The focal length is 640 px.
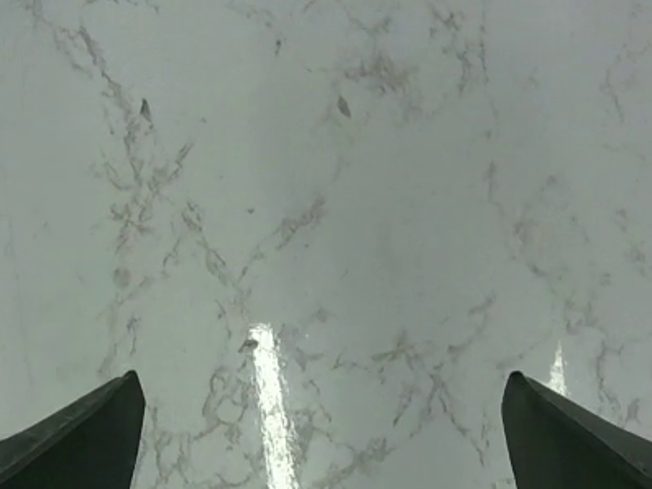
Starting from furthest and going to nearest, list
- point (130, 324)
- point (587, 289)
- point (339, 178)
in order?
point (130, 324) → point (339, 178) → point (587, 289)

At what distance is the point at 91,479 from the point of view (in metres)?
0.114

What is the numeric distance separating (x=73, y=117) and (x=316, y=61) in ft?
0.545

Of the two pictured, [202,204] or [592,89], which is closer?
[592,89]

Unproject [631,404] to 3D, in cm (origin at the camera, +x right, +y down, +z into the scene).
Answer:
(15.8, 8.3, 32.4)

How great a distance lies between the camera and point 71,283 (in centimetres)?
41.9

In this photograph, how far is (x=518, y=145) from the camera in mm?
349

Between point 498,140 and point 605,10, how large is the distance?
0.084 meters

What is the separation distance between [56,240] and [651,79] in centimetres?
36.4

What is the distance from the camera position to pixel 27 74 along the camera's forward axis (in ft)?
1.432

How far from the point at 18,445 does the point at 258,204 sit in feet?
0.956

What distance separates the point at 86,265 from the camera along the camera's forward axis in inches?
16.39

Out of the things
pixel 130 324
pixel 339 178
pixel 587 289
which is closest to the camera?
pixel 587 289

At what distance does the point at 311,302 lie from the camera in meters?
0.374

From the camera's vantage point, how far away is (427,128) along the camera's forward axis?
362mm

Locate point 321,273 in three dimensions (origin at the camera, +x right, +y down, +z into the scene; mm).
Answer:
(-3, 17, 374)

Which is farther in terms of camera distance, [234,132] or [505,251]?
[234,132]

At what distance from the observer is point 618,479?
8.8 centimetres

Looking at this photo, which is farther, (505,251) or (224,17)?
(224,17)

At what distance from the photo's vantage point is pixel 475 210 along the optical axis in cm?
35.2

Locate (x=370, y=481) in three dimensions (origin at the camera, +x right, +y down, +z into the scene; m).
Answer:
(0.026, 0.136, 0.358)

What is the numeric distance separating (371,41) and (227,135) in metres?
0.101

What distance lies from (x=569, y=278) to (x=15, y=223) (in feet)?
1.154
